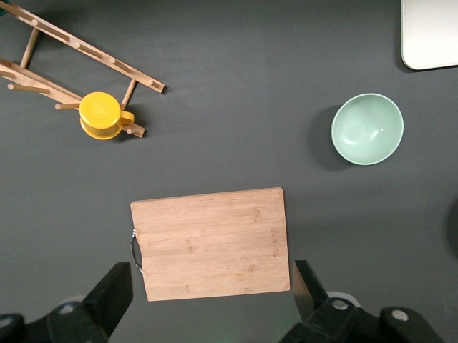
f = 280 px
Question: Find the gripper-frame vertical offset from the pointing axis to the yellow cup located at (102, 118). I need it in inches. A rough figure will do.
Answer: Up 5in

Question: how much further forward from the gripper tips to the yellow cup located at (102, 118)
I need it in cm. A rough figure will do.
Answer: 33cm

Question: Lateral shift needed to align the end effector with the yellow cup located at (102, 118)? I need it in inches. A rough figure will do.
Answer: Left 8in

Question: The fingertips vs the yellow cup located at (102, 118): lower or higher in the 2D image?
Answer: Lower

